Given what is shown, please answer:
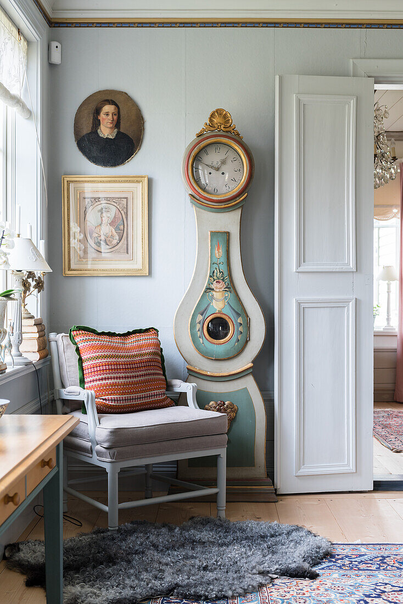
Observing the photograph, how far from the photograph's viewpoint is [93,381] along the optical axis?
2.48 metres

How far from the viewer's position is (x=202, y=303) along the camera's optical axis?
2.79m

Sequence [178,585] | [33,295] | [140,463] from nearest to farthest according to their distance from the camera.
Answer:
[178,585] → [140,463] → [33,295]

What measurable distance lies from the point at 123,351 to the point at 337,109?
1766 millimetres

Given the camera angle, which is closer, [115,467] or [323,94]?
[115,467]

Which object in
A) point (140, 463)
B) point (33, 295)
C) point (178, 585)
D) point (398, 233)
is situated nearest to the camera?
point (178, 585)

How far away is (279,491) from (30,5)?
2858mm

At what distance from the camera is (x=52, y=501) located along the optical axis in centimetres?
162

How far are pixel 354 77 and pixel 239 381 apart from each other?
1832 mm

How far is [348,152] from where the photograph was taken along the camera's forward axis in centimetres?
283

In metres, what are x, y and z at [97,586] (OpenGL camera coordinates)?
(-0.38, -1.04, -1.85)

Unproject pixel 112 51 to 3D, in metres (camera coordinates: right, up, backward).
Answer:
(-0.51, 1.44, -2.92)

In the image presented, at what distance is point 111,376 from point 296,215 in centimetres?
131

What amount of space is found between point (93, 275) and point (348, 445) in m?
1.74

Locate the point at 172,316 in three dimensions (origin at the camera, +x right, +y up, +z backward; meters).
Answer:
(-0.17, -0.09, -2.97)

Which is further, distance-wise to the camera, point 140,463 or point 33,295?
point 33,295

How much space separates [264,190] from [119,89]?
102cm

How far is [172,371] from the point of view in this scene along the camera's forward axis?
2.97m

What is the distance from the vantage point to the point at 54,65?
2.92m

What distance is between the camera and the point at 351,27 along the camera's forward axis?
9.63ft

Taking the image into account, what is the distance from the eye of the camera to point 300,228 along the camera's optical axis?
9.20ft

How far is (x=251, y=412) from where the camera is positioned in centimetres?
279

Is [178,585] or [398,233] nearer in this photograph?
[178,585]
